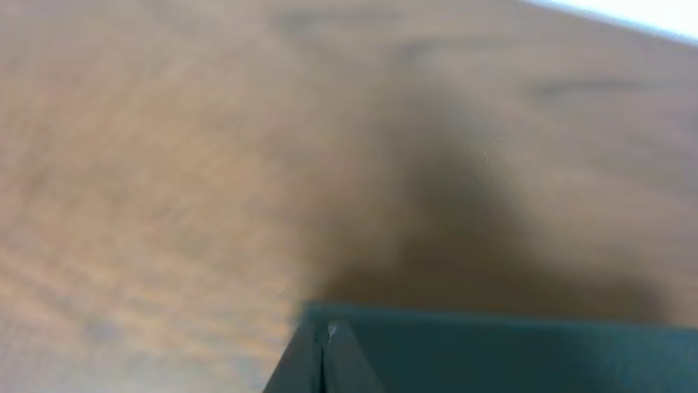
Less than 100mm between the lens and the surface at (107, 331)?
(A) No
(B) Yes
Answer: A
So how far away from us is the surface at (373, 230) in this picture?
(A) 584mm
(B) 289mm
(C) 1181mm
Answer: B
Can you tell me which is farther away, the surface at (269, 344) or the surface at (498, 58)?
(A) the surface at (269, 344)
(B) the surface at (498, 58)
Answer: B
please estimate depth for the surface at (377, 143)
(A) 195mm
(B) 121mm
(C) 315mm
Answer: C
Estimate the true distance between the surface at (377, 143) and the surface at (107, 331).
(A) 407mm
(B) 201mm
Answer: B
